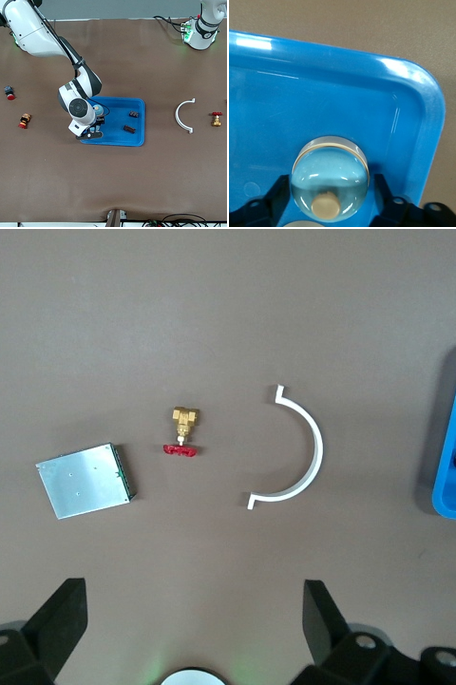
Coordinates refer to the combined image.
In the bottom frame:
Would you say the spot at pixel 288,646 is behind the metal box @ 84,478, depth-wise, from the camera's view? Reply YES or NO.
YES.
Check: the brass valve @ 182,430 nearer than 24 cm to camera? Reply YES or NO.
NO.
I want to know how far the metal box @ 84,478 is from the brass valve @ 182,430. Measure in cm.
As the crow flies, the metal box @ 84,478 to the brass valve @ 182,430 is 17.5 cm.
how far is the spot at pixel 366,557 from the spot at pixel 35,436 in real life
Measure in cm.
Taking depth into account, the spot at pixel 35,436 and the spot at pixel 366,557 are 58.7 cm apart.
Tell me which of the spot at pixel 242,248 and the spot at pixel 317,624 sits nearer to the lens.
Measured from the camera, the closer of the spot at pixel 242,248 and the spot at pixel 317,624 is the spot at pixel 317,624.
